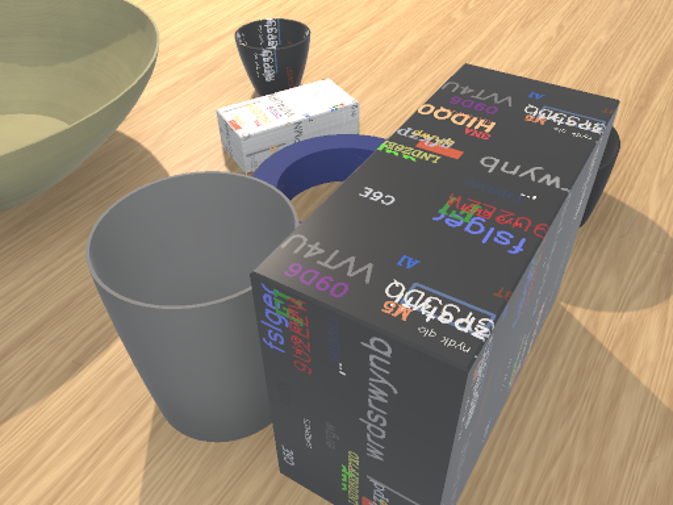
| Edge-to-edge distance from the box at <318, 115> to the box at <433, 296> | 12 centimeters |
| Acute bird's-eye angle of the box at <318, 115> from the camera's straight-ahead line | 61° |
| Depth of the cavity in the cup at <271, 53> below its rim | 4 centimeters |
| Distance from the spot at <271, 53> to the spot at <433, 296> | 31 centimeters |
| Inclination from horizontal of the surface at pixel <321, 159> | 90° |
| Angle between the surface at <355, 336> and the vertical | 0° |
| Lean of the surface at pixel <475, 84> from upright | 90° |
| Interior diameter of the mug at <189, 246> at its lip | 7 centimeters |
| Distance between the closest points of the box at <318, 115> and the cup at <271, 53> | 3 centimeters |
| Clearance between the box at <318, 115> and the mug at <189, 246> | 12 centimeters |
